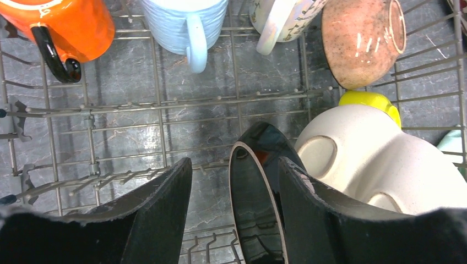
1. If a spotlight crossed the photo starting at the right edge, would it light the tan bowl at column 364, row 23 before or after lighting the centre?
before
2. If the gripper must move toward the orange mug, should it shift left or right in this view?
left
